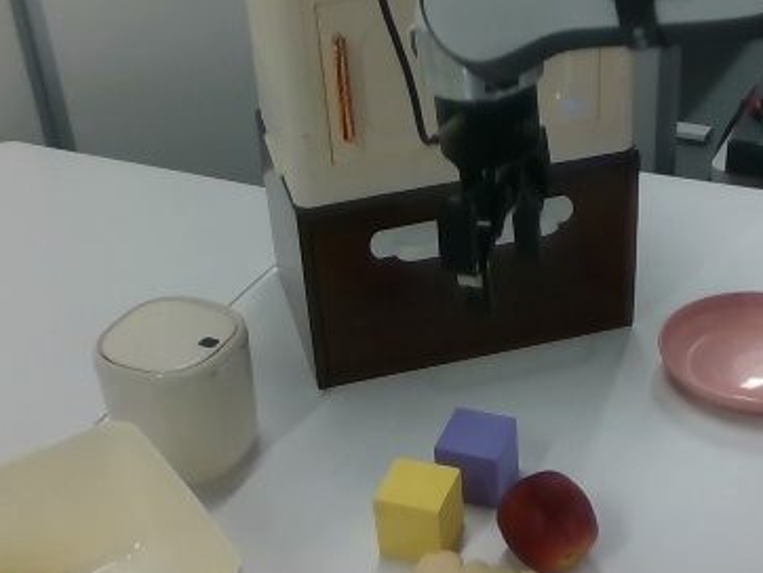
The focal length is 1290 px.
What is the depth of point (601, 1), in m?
0.704
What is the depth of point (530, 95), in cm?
91.4
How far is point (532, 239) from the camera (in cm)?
103.6
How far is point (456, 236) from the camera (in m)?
0.926
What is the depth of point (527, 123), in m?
0.921
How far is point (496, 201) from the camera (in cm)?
94.8
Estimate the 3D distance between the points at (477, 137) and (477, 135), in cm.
0.2
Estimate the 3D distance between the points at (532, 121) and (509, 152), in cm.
2.9
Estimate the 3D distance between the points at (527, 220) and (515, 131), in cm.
12.8
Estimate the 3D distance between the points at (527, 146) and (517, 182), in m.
0.055
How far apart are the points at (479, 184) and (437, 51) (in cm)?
10.3
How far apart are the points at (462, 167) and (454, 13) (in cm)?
19.9
